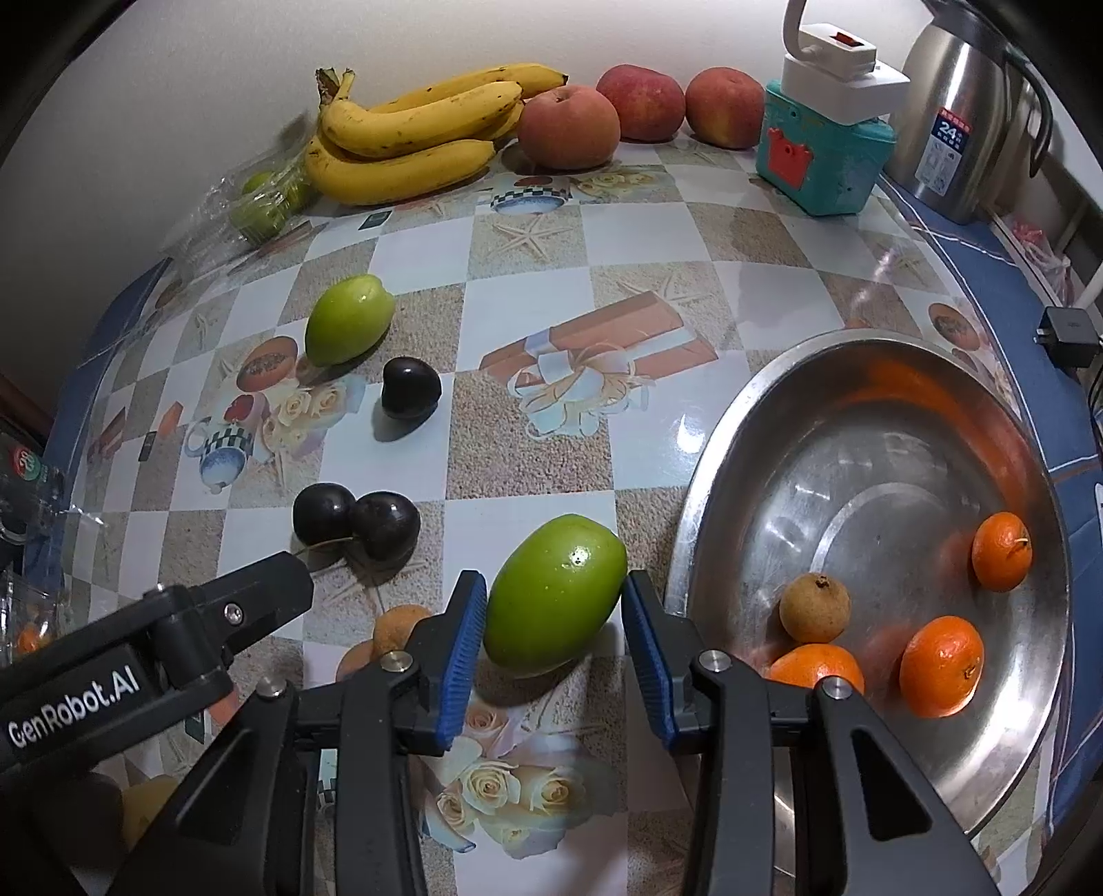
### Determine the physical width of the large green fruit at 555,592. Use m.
approx. 0.04 meters

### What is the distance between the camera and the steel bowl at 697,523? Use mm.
approx. 119 millimeters

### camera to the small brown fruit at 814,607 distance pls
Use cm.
approx. 11 centimeters

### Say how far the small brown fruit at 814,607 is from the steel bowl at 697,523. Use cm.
approx. 5 centimeters

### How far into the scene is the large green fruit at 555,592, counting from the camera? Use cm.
approx. 11 centimeters

